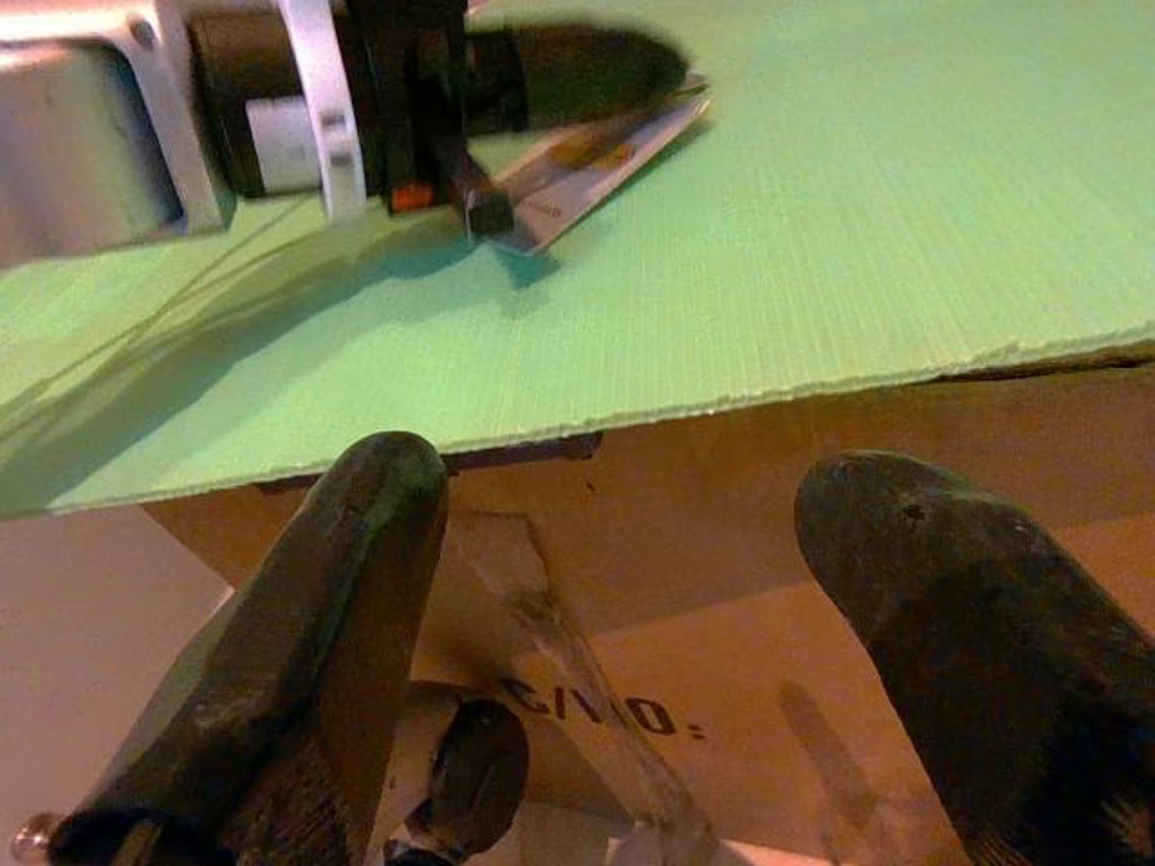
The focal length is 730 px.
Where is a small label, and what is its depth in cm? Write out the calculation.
Location: (278, 121)
Edges: (274, 99), (293, 189)
Apparent size = sqrt((293 - 274)**2 + (189 - 99)**2) = 92 px
Real size ~ 2.4 cm
Depth = focal length * real size / apparent size = 730 * 2.4 / 92 = 19.0 cm
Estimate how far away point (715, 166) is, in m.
0.221
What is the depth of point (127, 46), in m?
0.169
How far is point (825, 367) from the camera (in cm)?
14.9
